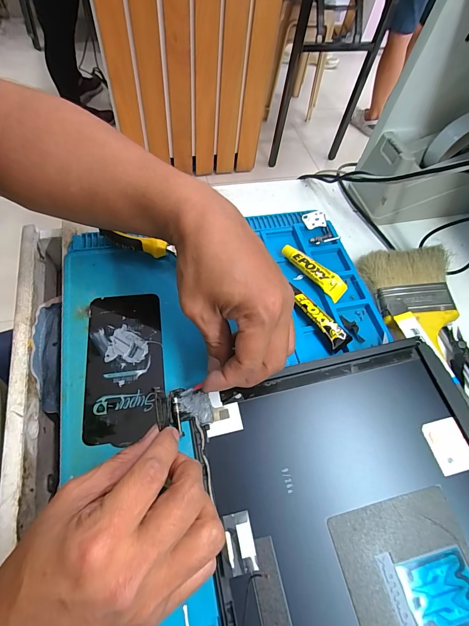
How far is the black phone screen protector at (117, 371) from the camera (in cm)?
29.7
